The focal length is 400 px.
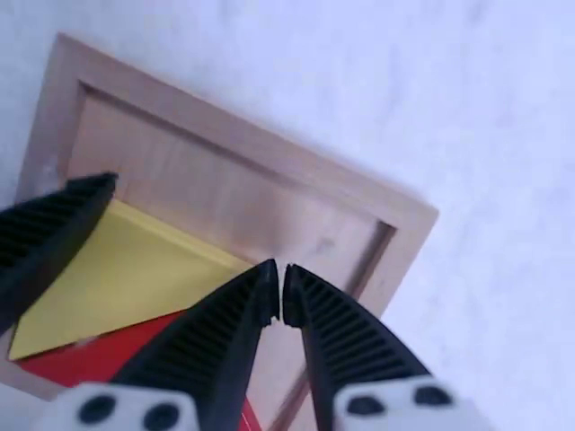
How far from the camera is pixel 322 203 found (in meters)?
0.134

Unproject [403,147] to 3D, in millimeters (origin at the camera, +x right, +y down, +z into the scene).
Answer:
(34, -22, 129)

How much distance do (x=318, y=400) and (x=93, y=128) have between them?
102 millimetres

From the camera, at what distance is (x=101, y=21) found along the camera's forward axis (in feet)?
0.381

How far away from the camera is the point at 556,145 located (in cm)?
12.9

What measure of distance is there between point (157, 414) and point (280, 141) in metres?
0.083

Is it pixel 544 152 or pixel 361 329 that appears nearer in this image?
pixel 361 329

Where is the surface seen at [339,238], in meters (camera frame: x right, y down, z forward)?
(0.014, 0.008, 0.138)

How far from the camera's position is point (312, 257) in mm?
140

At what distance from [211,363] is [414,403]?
4.1cm

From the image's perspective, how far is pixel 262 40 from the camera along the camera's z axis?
118 millimetres

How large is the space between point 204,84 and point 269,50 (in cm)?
2.2

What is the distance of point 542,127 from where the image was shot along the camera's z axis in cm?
12.7

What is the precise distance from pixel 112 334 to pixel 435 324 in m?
0.114

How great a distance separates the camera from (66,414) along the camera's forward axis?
0.226ft

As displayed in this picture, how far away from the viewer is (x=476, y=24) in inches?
4.62

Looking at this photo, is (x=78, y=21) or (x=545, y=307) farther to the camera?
(x=545, y=307)

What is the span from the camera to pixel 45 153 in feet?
0.414

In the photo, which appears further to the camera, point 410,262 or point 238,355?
point 410,262

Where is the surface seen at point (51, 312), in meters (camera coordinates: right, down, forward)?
(-0.084, 0.033, 0.139)

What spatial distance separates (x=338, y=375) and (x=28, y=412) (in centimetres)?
14.9
